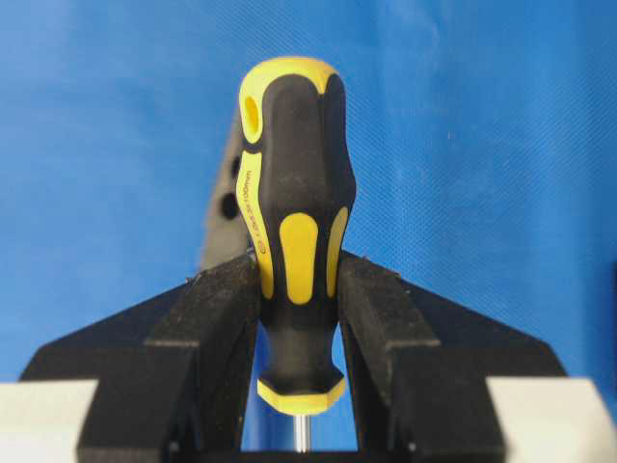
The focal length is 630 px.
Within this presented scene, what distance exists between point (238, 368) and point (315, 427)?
0.132 metres

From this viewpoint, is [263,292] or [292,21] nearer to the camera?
[263,292]

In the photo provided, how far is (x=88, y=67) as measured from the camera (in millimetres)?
242

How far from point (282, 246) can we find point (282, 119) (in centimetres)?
2.5

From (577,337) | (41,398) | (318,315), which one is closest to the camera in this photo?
(41,398)

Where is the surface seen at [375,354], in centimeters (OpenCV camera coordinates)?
(1.1, 1.8, 9.8)

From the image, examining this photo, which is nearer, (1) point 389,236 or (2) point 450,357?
(2) point 450,357

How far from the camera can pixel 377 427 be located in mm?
116

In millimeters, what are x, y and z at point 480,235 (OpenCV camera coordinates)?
(65, -2, 230)

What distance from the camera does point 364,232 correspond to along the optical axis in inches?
9.24

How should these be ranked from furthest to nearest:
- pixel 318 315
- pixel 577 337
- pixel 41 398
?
pixel 577 337, pixel 318 315, pixel 41 398

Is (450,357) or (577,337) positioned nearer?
(450,357)

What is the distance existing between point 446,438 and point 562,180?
173 millimetres

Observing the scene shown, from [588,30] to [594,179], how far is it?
0.052 m

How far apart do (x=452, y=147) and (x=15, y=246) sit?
17.6cm

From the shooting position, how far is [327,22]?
0.751 feet

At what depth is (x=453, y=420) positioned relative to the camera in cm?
7.7

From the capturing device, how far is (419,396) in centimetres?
7.8

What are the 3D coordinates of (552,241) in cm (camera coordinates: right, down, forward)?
(9.0, 0.0, 22.7)

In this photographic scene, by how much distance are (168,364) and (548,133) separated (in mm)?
185

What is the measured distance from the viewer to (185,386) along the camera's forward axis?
0.275 feet

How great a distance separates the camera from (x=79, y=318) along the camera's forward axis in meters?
0.251

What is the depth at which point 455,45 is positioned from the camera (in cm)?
22.5
